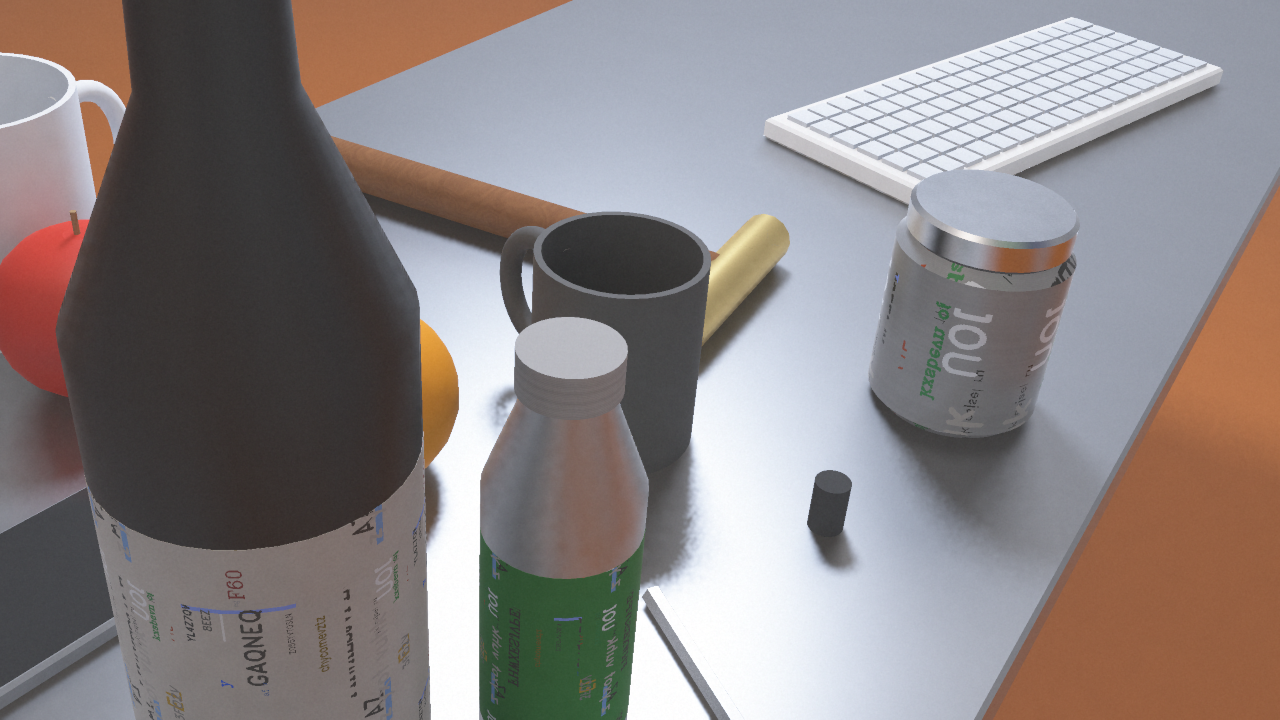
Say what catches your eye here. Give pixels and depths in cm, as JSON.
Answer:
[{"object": "mug", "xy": [642, 320], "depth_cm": 50.2}, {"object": "bottle", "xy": [561, 533], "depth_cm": 35.4}]

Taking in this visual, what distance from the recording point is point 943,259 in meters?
0.544

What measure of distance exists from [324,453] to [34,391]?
0.352m

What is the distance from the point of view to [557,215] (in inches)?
26.79

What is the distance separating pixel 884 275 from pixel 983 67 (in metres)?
0.297

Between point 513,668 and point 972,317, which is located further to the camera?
point 972,317

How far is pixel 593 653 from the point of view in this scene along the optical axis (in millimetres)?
383

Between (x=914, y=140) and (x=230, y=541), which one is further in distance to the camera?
(x=914, y=140)

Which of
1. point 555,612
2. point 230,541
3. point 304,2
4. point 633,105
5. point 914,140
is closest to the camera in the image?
point 230,541

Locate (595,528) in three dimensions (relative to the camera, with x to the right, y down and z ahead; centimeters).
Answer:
(-1.2, 4.6, 35.6)

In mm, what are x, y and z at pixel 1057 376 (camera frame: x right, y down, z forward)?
(200, 8, 631)

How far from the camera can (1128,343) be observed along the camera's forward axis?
66.1 cm

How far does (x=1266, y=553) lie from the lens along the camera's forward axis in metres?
1.469

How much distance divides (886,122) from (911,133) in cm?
2.0

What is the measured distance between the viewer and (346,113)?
82.7cm

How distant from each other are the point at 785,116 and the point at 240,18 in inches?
24.65

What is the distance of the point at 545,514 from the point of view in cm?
35.3

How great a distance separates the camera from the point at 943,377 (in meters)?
0.563
